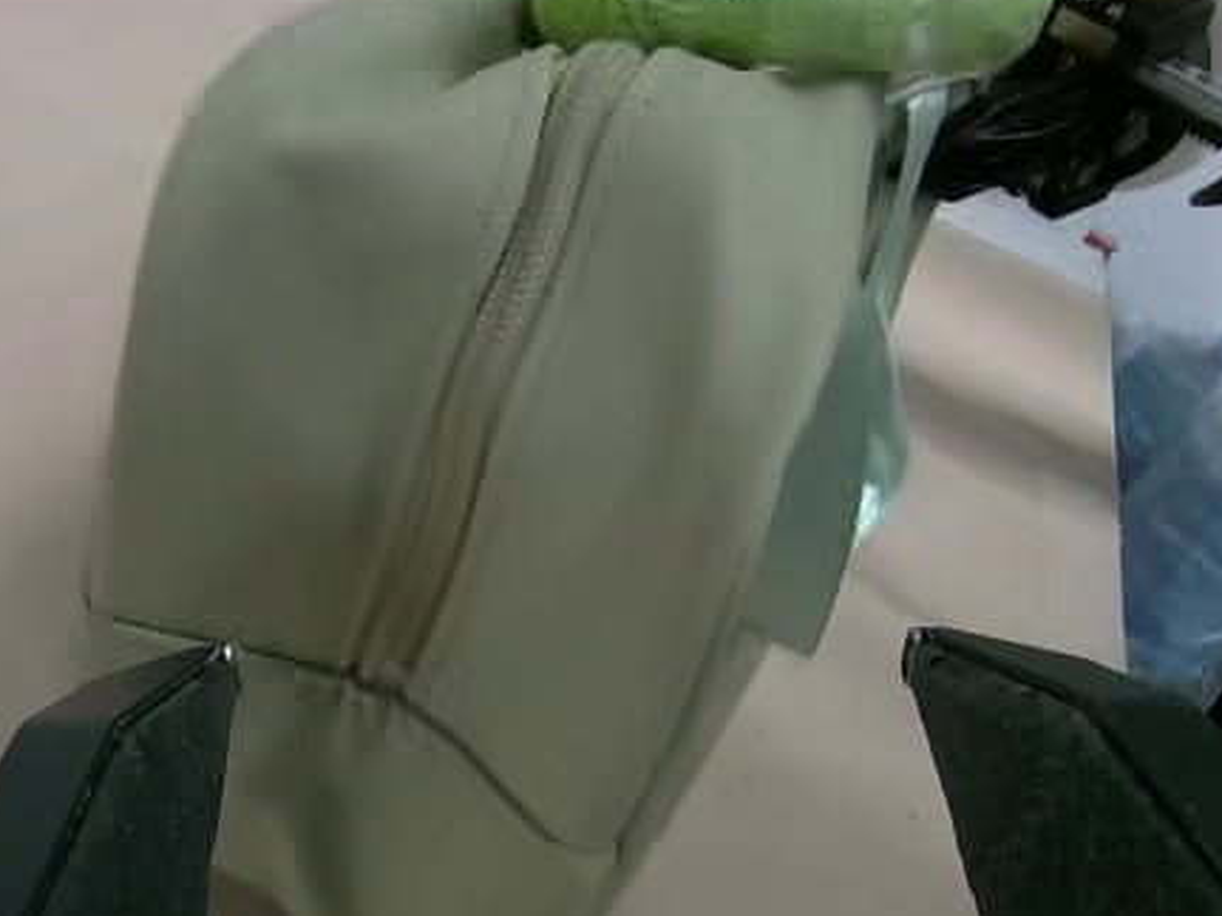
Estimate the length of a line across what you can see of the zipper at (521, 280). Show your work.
Actual span ≈ 8.5 cm
Edges: (374, 683), (608, 44)
Span in pixels = √((608 − 374)² + (683 − 44)²) = 680 px
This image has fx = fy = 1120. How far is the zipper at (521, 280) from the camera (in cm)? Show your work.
Distance from the camera = focal length × actual span / span in pixels = 1120 × 8.5 / 680 = 14.0 cm
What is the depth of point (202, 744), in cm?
9.6
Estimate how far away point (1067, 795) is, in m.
0.077
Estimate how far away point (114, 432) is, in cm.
14.2
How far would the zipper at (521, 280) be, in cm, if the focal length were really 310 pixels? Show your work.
Distance from the camera = focal length × actual span / span in pixels = 310 × 8.5 / 680 = 3.9 cm
